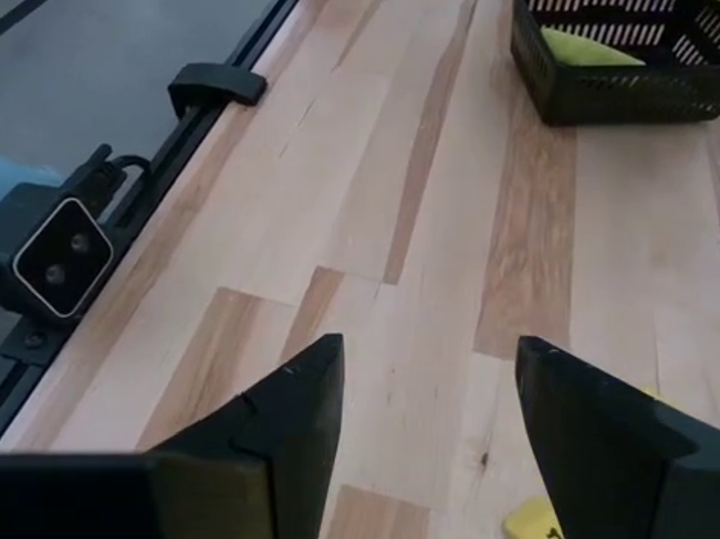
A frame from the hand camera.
Measured from the camera, point 269,266 is 26.4cm away.
Point 451,238 appears at a camera distance of 27.7cm.
Measured from the camera, point 220,191 is 29.3cm away.
Point 387,493 sits 20.2cm from the camera.
In camera coordinates, point 476,351 has a depth of 23.8cm.
The segment joining point 220,191 and point 136,292 has a length of 7.6cm.
The real-world distance between point 269,266 and point 387,493 is approximately 12.6cm.
